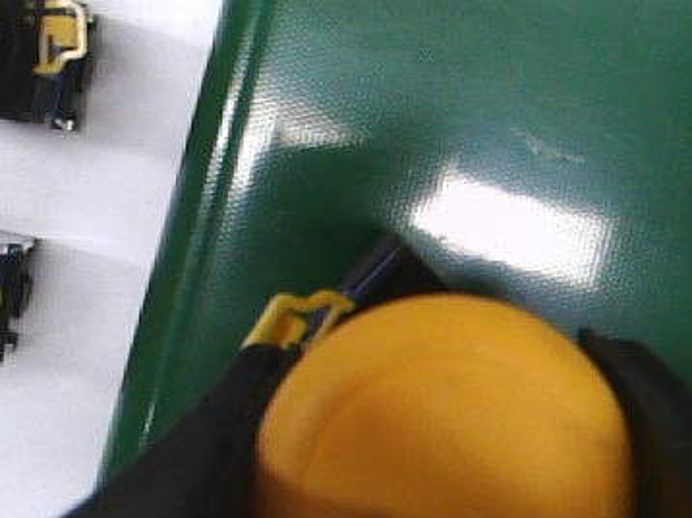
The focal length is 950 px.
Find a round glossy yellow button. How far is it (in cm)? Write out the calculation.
Location: (447, 482)
Edge pixels: (258, 492), (633, 492)
Apparent size = 633 - 258 = 375 px
Real size: about 3.9 cm
Depth = focal length * real size / apparent size = 950 * 3.9 / 375 = 9.9 cm
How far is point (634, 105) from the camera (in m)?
0.174
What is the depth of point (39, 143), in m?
0.233
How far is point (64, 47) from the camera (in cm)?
20.0
